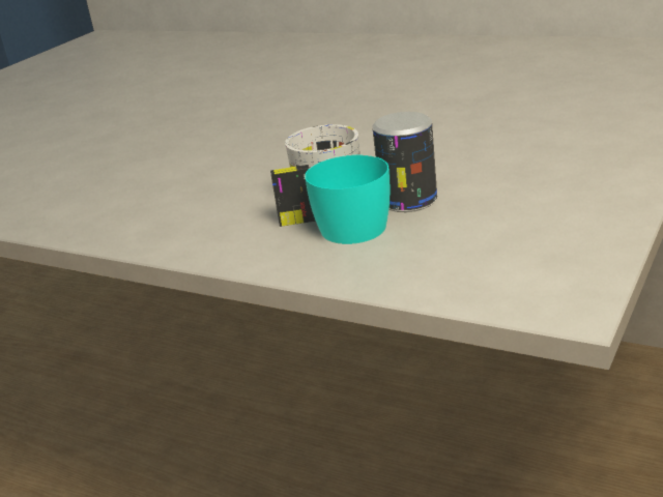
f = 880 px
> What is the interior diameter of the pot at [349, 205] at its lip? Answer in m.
~0.098 m
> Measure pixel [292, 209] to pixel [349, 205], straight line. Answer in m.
~0.114 m
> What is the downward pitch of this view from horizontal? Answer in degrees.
~28°
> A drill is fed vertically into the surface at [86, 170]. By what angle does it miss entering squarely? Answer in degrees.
~0°
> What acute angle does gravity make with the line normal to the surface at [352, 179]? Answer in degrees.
~85°
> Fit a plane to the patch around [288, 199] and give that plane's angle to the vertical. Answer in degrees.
~0°
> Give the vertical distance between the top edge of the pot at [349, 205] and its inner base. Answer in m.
~0.071 m
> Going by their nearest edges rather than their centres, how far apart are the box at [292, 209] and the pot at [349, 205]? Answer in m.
~0.007 m
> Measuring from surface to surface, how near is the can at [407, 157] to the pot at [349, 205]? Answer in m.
~0.009 m
